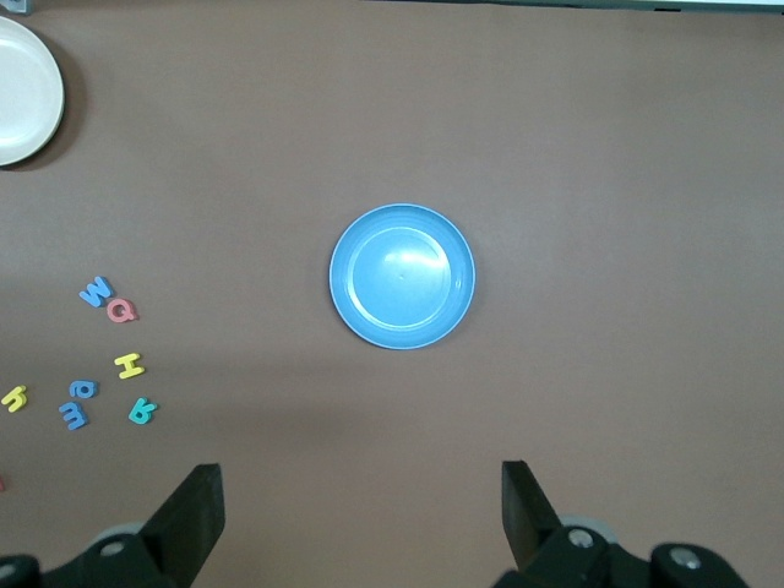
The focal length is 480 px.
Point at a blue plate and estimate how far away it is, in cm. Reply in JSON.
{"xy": [401, 268], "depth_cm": 66.2}
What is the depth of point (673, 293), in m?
0.673
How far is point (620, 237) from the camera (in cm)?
67.0
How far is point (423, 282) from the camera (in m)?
0.662
